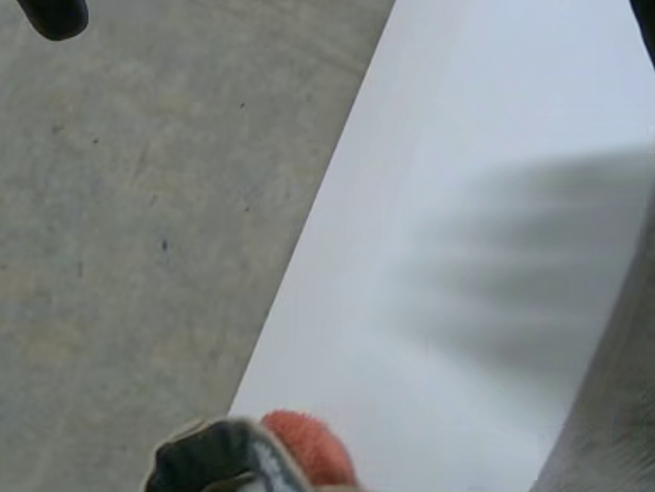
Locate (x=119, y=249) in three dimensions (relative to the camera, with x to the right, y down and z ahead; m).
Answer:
(-0.162, 0.002, 0.521)

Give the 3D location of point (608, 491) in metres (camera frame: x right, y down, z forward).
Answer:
(0.074, 0.064, 0.182)

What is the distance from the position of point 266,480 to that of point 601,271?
0.15 m

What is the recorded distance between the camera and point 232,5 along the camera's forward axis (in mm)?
540

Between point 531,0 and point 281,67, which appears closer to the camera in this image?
point 531,0

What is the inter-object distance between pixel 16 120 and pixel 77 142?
1.83 inches

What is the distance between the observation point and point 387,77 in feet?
1.68

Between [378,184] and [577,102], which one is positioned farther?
[378,184]

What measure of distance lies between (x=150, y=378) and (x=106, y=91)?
22.8 centimetres

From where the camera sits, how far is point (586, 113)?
9.98 inches

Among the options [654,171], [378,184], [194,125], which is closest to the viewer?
[654,171]

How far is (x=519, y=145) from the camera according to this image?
0.946 feet

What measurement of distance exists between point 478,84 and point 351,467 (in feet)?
0.66

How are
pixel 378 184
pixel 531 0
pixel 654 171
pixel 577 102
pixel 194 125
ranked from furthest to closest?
pixel 194 125 > pixel 378 184 > pixel 531 0 > pixel 577 102 > pixel 654 171

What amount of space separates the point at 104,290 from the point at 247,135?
167mm

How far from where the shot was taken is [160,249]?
53.1 cm

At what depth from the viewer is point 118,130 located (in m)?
0.52

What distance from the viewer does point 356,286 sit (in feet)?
1.31

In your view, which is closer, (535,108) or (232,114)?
(535,108)

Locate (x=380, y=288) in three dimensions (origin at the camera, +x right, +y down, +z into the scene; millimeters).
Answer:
(29, 22, 367)

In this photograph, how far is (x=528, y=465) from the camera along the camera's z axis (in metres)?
0.21

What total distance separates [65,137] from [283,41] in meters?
0.19

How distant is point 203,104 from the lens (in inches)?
21.11
